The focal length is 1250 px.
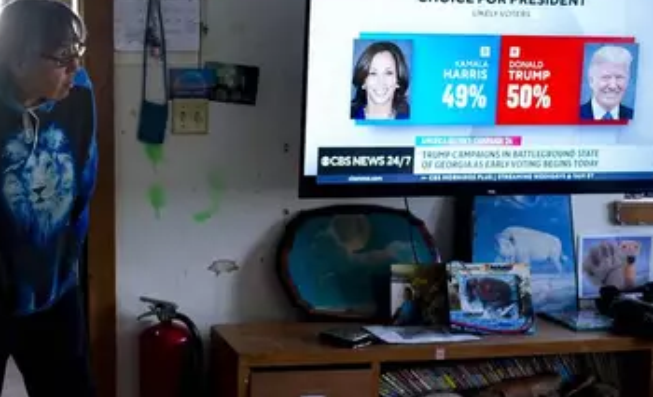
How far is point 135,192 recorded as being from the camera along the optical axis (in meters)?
3.62

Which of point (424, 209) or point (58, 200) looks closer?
point (58, 200)

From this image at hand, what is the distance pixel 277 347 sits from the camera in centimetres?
335

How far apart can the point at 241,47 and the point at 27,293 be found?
1.13 meters

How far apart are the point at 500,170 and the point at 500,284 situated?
0.33m

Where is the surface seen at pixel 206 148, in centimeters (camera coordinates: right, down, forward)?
(-35, -15, 367)

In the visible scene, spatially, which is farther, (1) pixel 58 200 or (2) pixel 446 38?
(2) pixel 446 38

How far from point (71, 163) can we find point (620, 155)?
1709mm

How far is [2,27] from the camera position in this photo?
280 centimetres

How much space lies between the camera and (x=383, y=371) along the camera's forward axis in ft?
11.7

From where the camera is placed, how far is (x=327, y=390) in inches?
131

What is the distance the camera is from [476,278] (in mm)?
3623

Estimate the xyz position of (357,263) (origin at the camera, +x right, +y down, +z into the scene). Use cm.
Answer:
(9, 19, 374)

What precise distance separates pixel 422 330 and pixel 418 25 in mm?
859

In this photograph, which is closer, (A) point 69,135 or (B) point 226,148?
(A) point 69,135

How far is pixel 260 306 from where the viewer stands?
375 centimetres

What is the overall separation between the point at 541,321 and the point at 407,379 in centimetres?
48

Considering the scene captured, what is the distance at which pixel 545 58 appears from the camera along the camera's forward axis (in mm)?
3668

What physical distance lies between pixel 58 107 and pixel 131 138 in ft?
2.29

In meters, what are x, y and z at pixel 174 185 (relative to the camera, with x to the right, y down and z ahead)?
(-0.45, -0.04, 3.66)

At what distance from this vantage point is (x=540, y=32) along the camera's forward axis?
3.65 m
